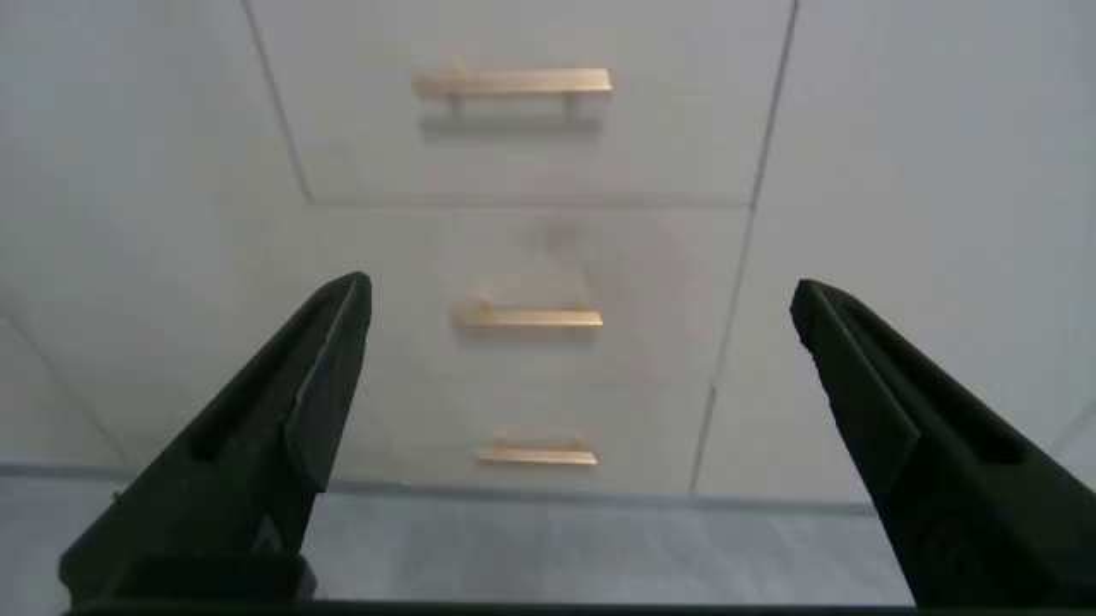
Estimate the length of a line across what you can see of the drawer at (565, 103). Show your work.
Real span ≈ 35.1 cm
Edges: (283, 103), (768, 103)
Apparent span = 768 - 283 = 485 px
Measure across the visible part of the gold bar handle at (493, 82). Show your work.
Real span ≈ 13.8 cm
Edges: (413, 85), (608, 79)
Apparent span = √((608 - 413)² + (85 - 79)²) = 195 px
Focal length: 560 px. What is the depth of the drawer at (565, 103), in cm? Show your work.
Depth = focal length · real span / apparent span = 560 · 35.1 / 485 = 40.5 cm
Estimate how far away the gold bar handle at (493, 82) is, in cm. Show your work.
Depth = focal length · real span / apparent span = 560 · 13.8 / 195 = 39.6 cm
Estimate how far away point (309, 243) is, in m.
0.49
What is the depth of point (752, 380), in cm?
56.9
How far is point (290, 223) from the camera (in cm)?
48.2
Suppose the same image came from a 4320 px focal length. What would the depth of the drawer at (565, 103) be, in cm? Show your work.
Depth = focal length · real span / apparent span = 4320 · 35.1 / 485 = 312.6 cm
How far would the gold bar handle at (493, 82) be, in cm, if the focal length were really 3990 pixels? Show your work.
Depth = focal length · real span / apparent span = 3990 · 13.8 / 195 = 282.4 cm
